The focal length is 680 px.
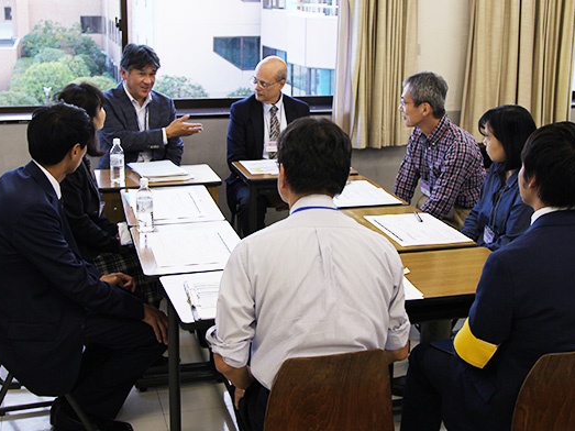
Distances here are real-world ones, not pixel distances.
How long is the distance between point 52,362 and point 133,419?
2.00 ft

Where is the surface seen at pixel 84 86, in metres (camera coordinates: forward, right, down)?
(3.14, -0.94, -0.60)

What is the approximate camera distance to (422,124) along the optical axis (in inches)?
146

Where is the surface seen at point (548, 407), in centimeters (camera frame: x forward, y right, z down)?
(179, 68, 50)

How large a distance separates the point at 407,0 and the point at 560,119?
1573 millimetres

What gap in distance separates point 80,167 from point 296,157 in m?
1.51

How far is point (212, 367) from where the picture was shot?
3104 mm

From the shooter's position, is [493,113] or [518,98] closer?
[493,113]

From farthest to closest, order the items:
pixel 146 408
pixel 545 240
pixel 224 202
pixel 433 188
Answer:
pixel 224 202, pixel 433 188, pixel 146 408, pixel 545 240

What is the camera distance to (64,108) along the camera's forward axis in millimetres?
2406

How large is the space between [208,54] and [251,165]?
1253 mm

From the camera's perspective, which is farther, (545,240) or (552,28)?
(552,28)

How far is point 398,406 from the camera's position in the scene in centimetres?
286

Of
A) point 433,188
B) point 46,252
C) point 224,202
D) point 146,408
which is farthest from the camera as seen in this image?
point 224,202

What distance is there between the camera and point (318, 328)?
1646mm

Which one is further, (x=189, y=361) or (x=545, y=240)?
(x=189, y=361)

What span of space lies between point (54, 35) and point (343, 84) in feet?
6.59

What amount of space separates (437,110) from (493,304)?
202 centimetres

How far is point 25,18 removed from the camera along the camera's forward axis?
14.7 ft

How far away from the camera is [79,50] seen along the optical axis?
182 inches

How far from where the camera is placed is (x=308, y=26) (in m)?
5.00

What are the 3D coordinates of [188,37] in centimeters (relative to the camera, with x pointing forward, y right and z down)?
(486, -71, -127)

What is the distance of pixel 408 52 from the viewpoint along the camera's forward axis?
4.87 metres
